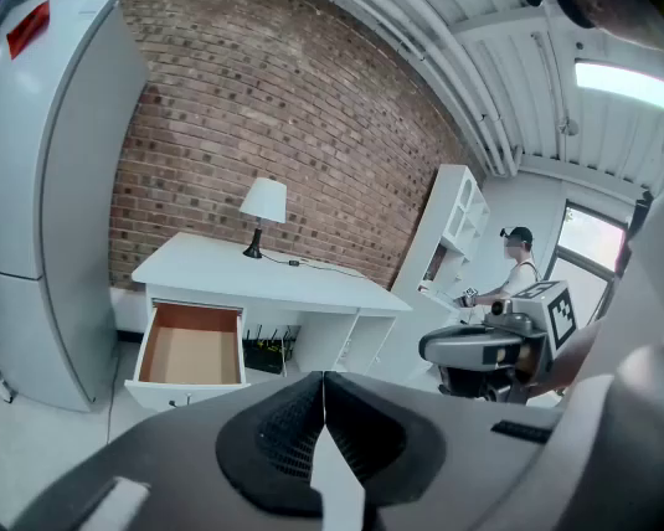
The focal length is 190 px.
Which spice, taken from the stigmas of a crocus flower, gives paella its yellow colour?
Saffron
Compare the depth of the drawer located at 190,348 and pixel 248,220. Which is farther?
pixel 248,220
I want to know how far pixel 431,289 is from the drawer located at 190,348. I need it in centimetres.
188.8
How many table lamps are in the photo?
There is one table lamp.
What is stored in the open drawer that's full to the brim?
The open drawer isn't full; it looks empty.
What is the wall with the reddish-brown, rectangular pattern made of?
It is made of bricks.
